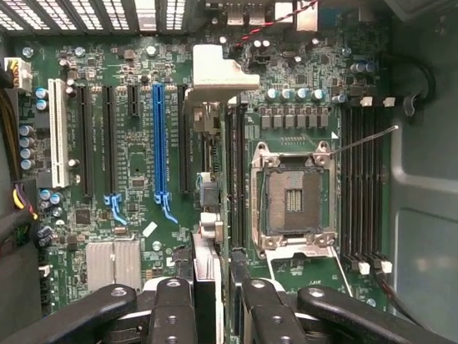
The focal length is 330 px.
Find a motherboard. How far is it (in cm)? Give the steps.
Position in the image: (136, 169)
Opposite edges: (22, 166), (386, 161)
Size in pixels = √((386 − 22)² + (166 − 161)²) = 364 px
Actual size ≈ 31.4 cm
Distance from the camera = focal length × actual size ÷ size in pixels = 330 × 31.4 ÷ 364 = 28.5 cm
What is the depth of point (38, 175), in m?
0.268
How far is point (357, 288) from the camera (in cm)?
29.9
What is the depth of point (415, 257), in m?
0.270
